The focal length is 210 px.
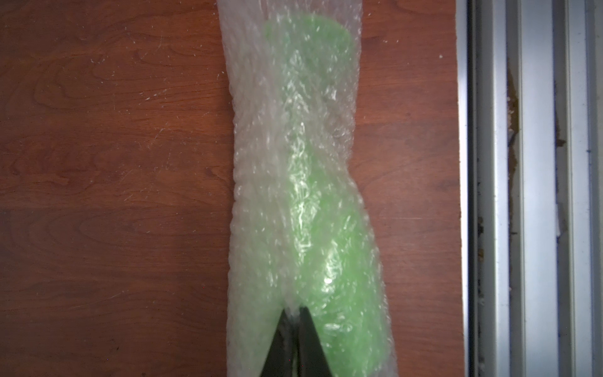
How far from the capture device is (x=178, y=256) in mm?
187

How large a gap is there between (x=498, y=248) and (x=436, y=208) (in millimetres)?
51

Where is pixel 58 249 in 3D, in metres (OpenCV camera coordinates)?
(-0.236, 0.052, 0.207)

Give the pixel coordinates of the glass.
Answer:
(313, 195)

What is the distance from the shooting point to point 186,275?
0.185m

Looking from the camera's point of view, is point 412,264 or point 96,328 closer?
point 412,264

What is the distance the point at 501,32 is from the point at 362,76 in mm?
105

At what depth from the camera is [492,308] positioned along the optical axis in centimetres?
15.7

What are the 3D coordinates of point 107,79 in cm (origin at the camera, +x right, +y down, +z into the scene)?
(-18.4, -10.2, 20.3)

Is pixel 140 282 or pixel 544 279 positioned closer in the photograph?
pixel 544 279

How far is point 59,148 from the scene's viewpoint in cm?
21.0

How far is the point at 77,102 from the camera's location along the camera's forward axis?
8.18 inches

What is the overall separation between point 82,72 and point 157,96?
8.9 centimetres

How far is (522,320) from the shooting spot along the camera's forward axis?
0.495ft

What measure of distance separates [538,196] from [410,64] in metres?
0.130

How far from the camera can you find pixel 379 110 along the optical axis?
6.55 inches

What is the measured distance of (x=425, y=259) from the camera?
0.159 m
